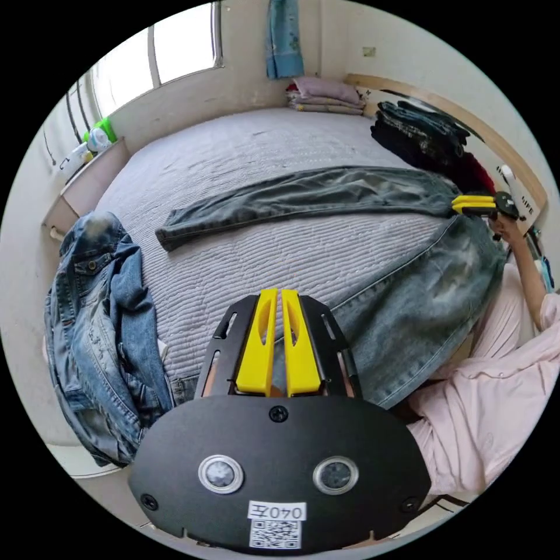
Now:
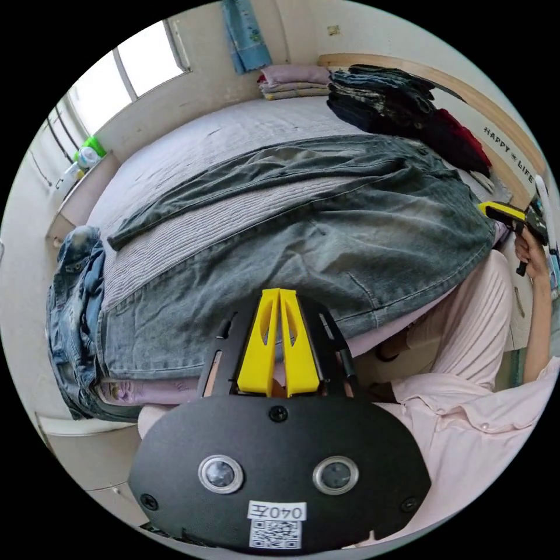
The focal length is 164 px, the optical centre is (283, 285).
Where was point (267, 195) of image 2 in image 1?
[379, 221]
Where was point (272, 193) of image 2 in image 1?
[382, 220]
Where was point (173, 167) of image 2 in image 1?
[224, 161]
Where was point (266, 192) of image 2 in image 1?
[376, 217]
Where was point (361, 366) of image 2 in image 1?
hidden
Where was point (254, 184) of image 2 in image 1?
[365, 207]
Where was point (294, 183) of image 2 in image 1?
[395, 214]
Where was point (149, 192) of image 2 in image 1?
[200, 184]
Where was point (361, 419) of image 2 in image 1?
on the gripper
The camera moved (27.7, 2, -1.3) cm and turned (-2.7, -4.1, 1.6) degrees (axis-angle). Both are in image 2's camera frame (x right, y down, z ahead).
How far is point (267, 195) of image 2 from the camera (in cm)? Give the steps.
Match in image 1: (379, 221)
Lens distortion: too large to triangulate
Estimated depth ≈ 32.0 cm
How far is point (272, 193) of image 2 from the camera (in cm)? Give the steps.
Match in image 1: (382, 220)
Lens distortion: too large to triangulate
Estimated depth ≈ 32.1 cm
